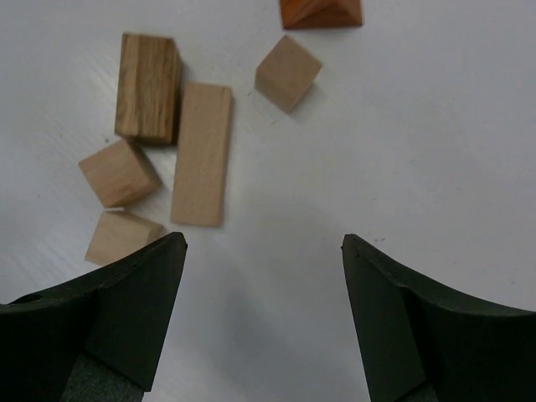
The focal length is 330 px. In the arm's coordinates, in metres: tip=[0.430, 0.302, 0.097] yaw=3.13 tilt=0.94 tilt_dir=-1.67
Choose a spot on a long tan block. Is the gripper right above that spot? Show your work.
Long tan block: pixel (202, 153)
Where the gripper would land: (254, 234)
Gap right in the image ≈ -0.034 m
Gap up in the image ≈ 0.052 m
Image right, in the arm's axes = (cos(yaw), sin(yaw)) = (cos(3.13), sin(3.13)) = (-1.000, 0.012)
Image up, in the arm's axes = (-sin(yaw), cos(yaw)) = (-0.012, -1.000)
Move = gap right · image right + gap up · image up = -0.034 · (-1.000, 0.012) + 0.052 · (-0.012, -1.000) = (0.033, -0.052) m
Goal = tip + move = (0.430, 0.302) + (0.033, -0.052) = (0.463, 0.250) m
Length of the move = √(0.033² + (-0.052)²) = 0.062 m
Lined up (within 0.02 m)? 0.062 ≥ 0.02, so no
